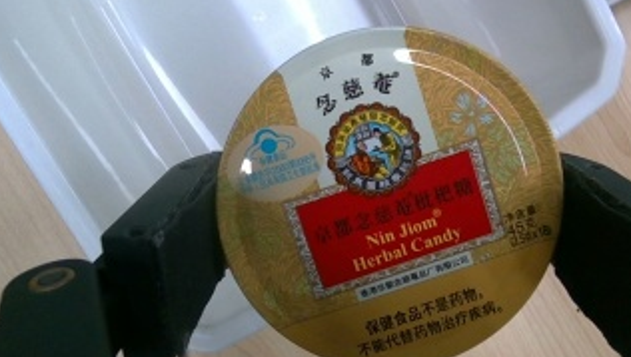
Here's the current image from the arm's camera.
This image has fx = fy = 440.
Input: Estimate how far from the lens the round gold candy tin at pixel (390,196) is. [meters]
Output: 0.079
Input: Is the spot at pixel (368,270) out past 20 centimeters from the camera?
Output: no
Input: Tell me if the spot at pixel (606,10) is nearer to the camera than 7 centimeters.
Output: no
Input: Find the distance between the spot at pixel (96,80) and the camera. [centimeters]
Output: 24.6
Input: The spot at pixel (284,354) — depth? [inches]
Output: 10.3
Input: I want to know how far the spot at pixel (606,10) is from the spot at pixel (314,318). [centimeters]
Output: 13.2
